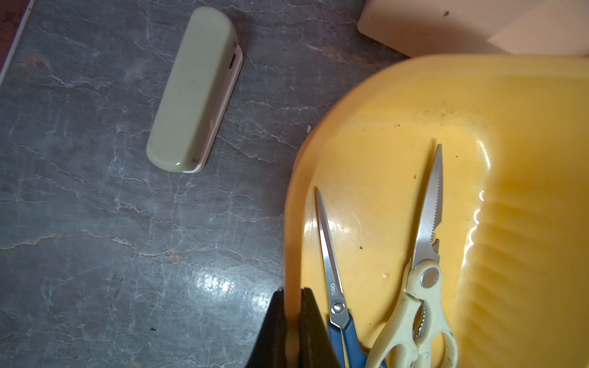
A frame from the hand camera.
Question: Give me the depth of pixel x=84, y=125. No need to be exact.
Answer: 17 cm

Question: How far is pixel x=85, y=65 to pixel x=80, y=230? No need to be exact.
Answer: 12 cm

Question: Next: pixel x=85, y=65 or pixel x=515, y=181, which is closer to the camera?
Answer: Pixel x=515, y=181

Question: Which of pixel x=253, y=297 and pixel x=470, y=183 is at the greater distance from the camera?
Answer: Pixel x=253, y=297

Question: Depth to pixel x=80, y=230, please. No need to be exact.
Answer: 17 cm

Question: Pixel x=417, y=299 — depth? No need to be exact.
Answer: 16 cm

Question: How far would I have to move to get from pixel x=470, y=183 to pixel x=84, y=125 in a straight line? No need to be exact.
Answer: 30 cm

